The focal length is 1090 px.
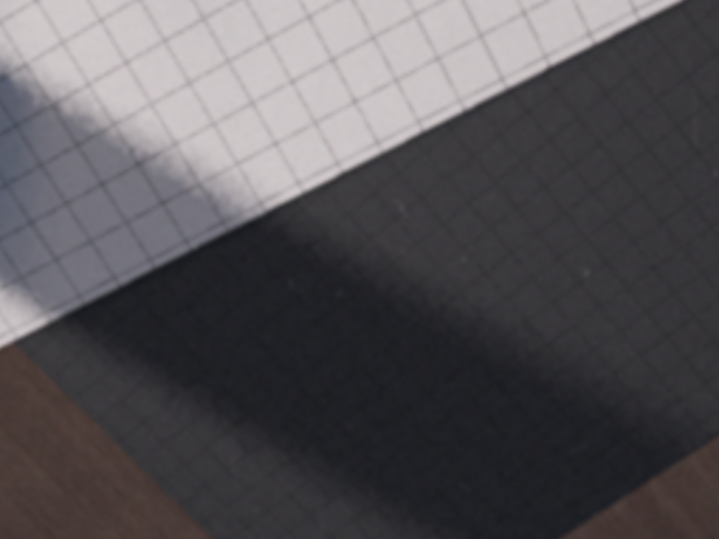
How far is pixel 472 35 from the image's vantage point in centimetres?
26.4

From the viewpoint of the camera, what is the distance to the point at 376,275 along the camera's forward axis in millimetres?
290

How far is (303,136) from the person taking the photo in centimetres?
27.8

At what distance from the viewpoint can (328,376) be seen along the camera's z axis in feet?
0.990

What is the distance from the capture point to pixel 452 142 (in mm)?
275
